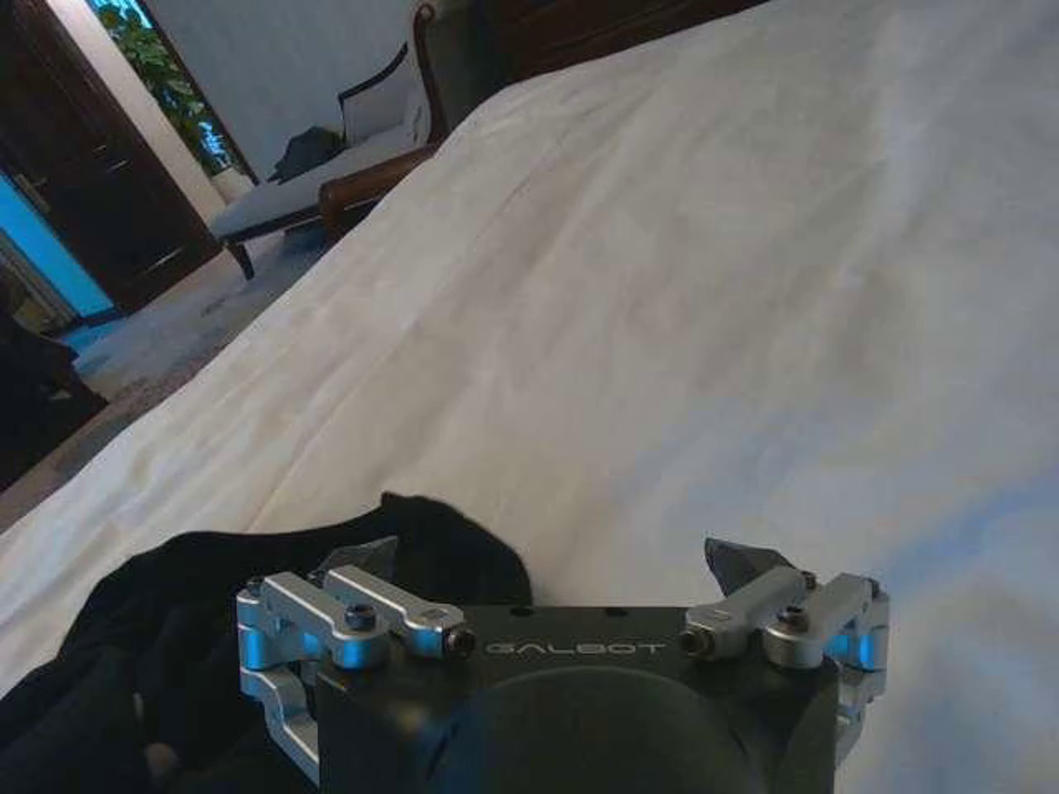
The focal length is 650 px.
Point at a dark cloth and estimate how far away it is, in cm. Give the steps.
Location: (318, 144)
Edges: (275, 166), (339, 134)
Apparent size = sqrt((339 - 275)^2 + (166 - 134)^2) = 72 px
Actual size ≈ 40.3 cm
Distance = focal length * actual size / apparent size = 650 * 40.3 / 72 = 363.8 cm
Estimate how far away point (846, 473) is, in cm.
28.2
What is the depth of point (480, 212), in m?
0.74
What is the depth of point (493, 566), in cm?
28.4
